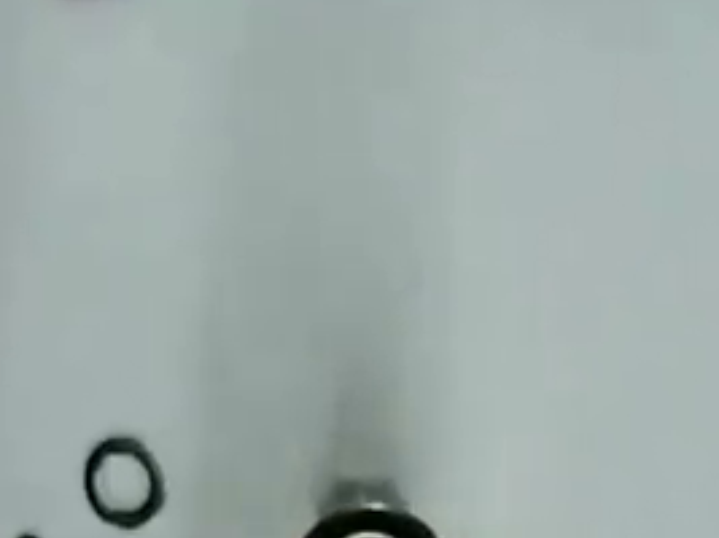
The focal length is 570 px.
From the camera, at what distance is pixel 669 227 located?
21.7cm

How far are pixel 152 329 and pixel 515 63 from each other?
7.43 inches

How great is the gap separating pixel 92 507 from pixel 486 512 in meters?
0.15

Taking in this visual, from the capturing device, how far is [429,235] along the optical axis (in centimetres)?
21.5

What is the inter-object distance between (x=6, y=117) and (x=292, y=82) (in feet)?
0.46

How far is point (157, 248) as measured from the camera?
0.21 metres

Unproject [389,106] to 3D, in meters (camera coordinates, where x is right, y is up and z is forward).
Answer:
(0.012, 0.067, 0.230)

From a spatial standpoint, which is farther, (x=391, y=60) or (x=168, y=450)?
(x=391, y=60)

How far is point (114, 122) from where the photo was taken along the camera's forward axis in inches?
9.04

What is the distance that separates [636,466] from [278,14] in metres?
0.24

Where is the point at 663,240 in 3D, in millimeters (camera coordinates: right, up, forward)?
(127, 14, 215)

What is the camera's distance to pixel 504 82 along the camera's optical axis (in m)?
0.23

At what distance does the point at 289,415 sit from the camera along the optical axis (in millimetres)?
197

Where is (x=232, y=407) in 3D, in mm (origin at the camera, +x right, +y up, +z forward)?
(-45, -49, 198)

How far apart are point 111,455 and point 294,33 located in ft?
0.63

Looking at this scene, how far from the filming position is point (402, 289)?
20.9 cm

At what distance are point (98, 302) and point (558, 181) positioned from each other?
0.622 ft

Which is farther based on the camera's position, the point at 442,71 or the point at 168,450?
the point at 442,71

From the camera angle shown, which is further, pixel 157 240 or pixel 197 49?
pixel 197 49

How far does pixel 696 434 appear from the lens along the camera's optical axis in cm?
19.4

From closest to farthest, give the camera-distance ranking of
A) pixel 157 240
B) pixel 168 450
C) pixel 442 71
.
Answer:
pixel 168 450
pixel 157 240
pixel 442 71

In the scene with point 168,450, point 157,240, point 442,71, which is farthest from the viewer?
point 442,71

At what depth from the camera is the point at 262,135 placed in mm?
226
